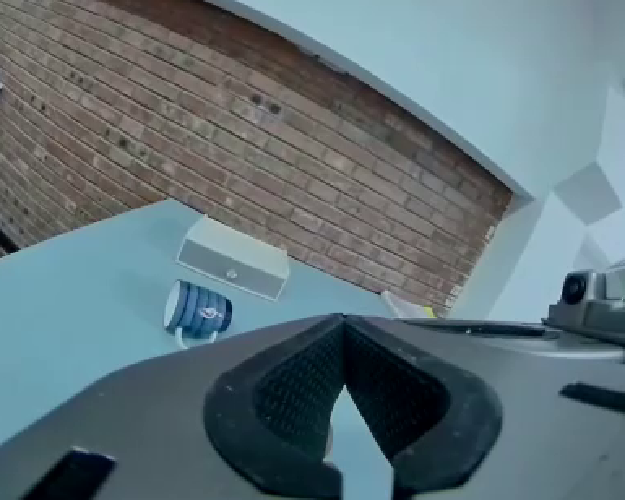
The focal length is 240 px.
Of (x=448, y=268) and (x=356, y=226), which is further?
(x=448, y=268)

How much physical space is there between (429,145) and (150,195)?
1.030 metres

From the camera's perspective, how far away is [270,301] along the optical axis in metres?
0.581

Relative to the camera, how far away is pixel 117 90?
641 mm

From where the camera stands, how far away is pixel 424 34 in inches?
21.03

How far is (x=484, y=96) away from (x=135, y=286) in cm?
108.9

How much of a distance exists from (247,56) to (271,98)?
0.174 metres

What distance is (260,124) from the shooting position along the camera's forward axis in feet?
2.388

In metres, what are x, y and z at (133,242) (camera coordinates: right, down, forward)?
(-0.387, -0.002, 0.480)

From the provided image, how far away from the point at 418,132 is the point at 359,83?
0.910 ft

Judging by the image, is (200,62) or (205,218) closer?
(205,218)

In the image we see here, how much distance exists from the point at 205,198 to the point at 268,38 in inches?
23.34

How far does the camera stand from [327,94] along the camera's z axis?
0.706 m

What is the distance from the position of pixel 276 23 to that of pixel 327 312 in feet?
2.779

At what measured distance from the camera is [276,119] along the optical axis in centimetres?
72.6

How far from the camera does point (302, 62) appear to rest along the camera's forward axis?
2.172 ft

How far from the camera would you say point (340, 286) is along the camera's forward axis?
860 mm

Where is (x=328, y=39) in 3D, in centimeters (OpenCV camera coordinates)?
(3.6, -59.4, 53.7)

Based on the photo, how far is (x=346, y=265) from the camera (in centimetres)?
91.4

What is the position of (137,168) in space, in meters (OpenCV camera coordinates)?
(-0.627, -0.261, 0.743)

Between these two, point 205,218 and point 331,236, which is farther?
point 331,236
